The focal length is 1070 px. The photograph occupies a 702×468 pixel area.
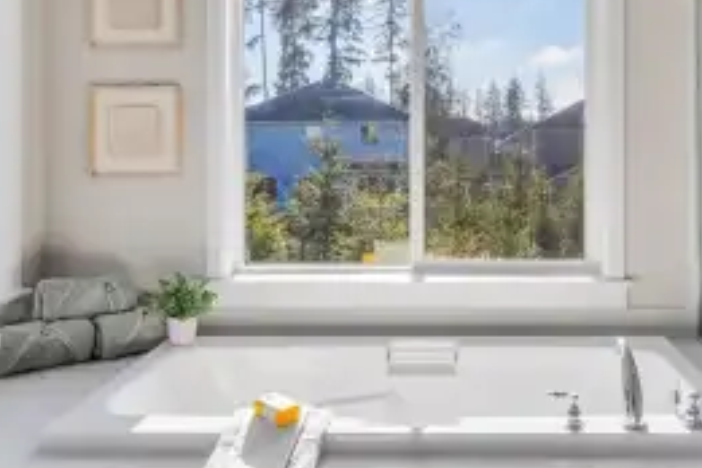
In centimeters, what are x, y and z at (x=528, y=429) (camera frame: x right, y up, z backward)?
(42, -46, -250)

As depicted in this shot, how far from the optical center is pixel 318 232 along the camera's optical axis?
391cm

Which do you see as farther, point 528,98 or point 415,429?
point 528,98

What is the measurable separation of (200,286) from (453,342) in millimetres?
899

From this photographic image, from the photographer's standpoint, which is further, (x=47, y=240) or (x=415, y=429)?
(x=47, y=240)

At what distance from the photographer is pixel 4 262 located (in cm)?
365

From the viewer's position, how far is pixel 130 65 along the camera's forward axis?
3867mm

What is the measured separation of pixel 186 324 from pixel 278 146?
74 centimetres

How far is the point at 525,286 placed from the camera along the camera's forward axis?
12.2 ft

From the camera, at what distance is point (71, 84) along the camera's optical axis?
3877mm

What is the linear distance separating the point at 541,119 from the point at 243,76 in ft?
3.60

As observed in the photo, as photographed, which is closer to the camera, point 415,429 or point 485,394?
point 415,429

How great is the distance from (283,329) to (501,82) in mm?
1183

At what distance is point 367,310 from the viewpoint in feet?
12.4

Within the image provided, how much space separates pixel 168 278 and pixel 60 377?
58cm

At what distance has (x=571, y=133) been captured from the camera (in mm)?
3805

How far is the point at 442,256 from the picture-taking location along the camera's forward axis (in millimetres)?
3872

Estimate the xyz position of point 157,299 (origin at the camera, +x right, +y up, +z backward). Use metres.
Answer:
(-0.65, -0.22, -3.73)

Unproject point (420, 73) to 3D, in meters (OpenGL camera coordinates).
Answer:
(0.26, 0.58, -3.84)

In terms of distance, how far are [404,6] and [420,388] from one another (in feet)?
4.53

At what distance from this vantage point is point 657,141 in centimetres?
366
